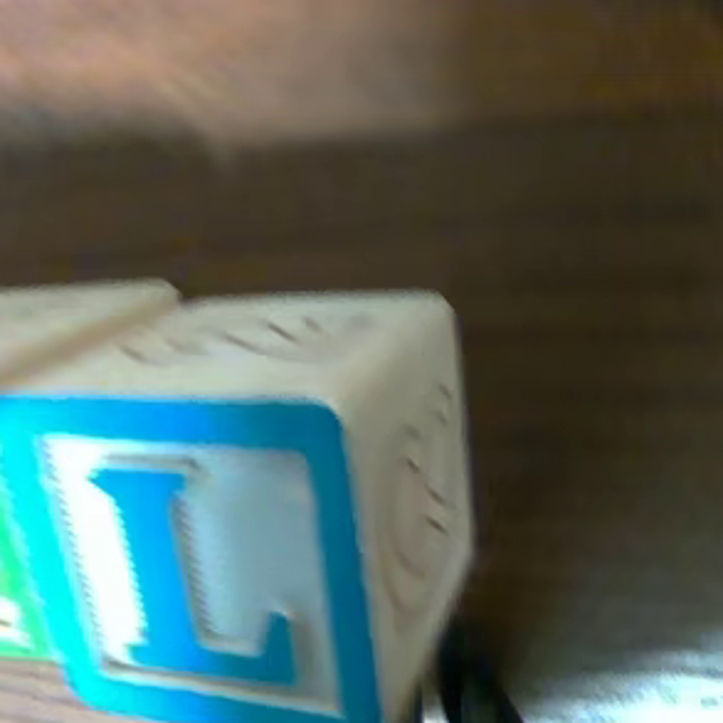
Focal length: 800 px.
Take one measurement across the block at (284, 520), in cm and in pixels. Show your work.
True size ~ 3.9 cm
Endpoints: (29, 542), (466, 506)
Size in the image = sqrt((466 - 29)**2 + (542 - 506)**2) = 438 px
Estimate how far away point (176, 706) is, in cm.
6.7
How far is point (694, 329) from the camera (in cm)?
7.3
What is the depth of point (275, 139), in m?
0.08
